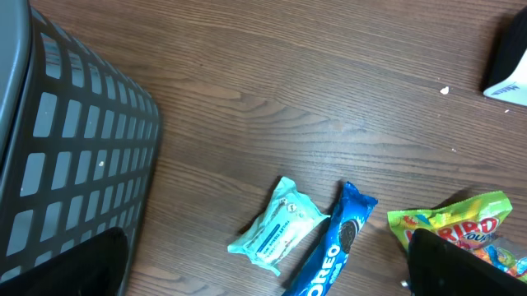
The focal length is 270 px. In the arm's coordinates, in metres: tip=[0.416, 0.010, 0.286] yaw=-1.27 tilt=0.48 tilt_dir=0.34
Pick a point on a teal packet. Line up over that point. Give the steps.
Teal packet: at (291, 216)
Spot straight below the gripper: (268, 176)
Error right in the image ~ 0.031 m
Error up in the image ~ -0.051 m
Image right, in the arm's axes = (cos(yaw), sin(yaw)) = (cos(-1.27), sin(-1.27)) = (0.296, -0.955)
Image up, in the arm's axes = (-sin(yaw), cos(yaw)) = (0.955, 0.296)
Move = error right * image right + error up * image up = 0.031 * (0.296, -0.955) + (-0.051) * (0.955, 0.296) = (-0.040, -0.045) m
Goal = tip + move = (0.416, 0.010) + (-0.040, -0.045) = (0.376, -0.035) m
Length of the move = sqrt((-0.040)**2 + (-0.045)**2) = 0.060 m
Lined up to begin with (within 0.02 m)? 0.060 >= 0.02, so no
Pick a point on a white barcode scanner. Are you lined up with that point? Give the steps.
White barcode scanner: at (506, 90)
Spot straight below the gripper: (268, 176)
Error right in the image ~ 0.301 m
Error up in the image ~ 0.118 m
Image right, in the arm's axes = (cos(yaw), sin(yaw)) = (cos(-1.27), sin(-1.27)) = (0.296, -0.955)
Image up, in the arm's axes = (-sin(yaw), cos(yaw)) = (0.955, 0.296)
Move = error right * image right + error up * image up = 0.301 * (0.296, -0.955) + 0.118 * (0.955, 0.296) = (0.202, -0.253) m
Goal = tip + move = (0.416, 0.010) + (0.202, -0.253) = (0.618, -0.243) m
Length of the move = sqrt(0.202**2 + (-0.253)**2) = 0.324 m
Lined up (within 0.02 m)? 0.324 >= 0.02, so no
